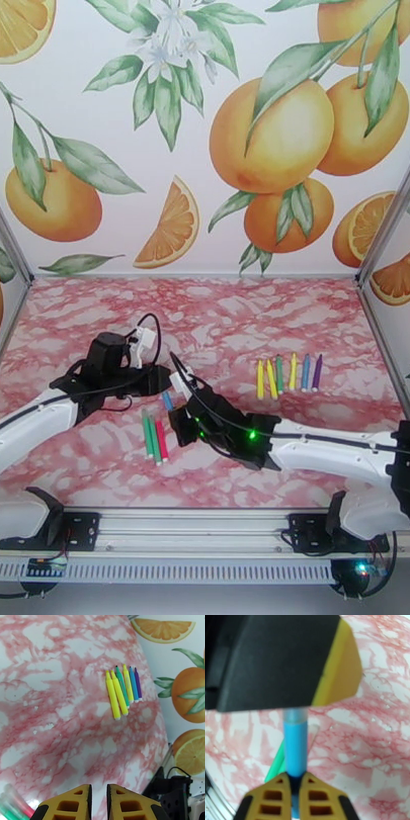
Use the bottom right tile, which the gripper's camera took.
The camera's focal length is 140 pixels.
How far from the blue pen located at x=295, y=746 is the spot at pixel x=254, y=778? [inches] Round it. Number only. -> 7
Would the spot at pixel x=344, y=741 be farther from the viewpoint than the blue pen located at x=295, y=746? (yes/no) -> yes
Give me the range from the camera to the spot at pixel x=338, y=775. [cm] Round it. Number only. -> 19
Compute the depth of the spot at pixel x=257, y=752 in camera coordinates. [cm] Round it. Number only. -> 23
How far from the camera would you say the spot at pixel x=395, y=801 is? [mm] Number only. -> 150
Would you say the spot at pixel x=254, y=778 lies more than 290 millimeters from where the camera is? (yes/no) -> no
